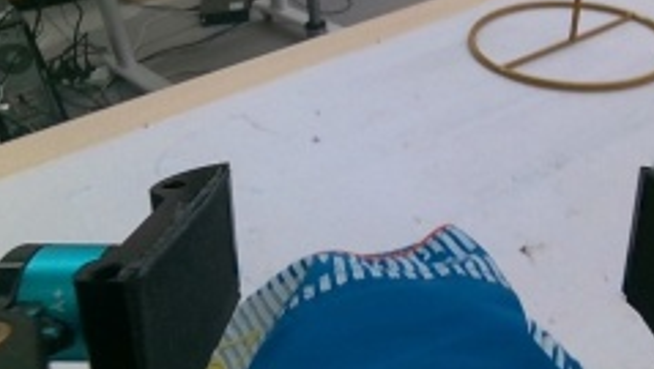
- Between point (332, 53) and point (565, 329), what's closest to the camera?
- point (565, 329)
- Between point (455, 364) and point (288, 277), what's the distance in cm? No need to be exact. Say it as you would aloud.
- six centimetres
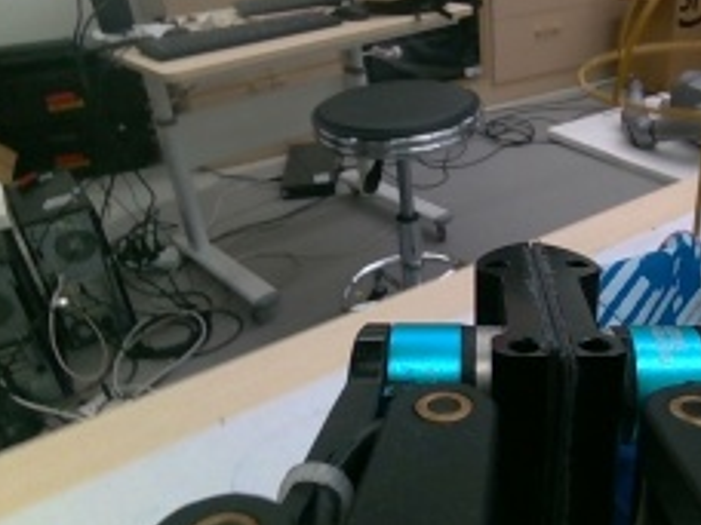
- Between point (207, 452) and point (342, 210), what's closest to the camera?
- point (207, 452)
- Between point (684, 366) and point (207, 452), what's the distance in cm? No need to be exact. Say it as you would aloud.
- thirty-eight centimetres
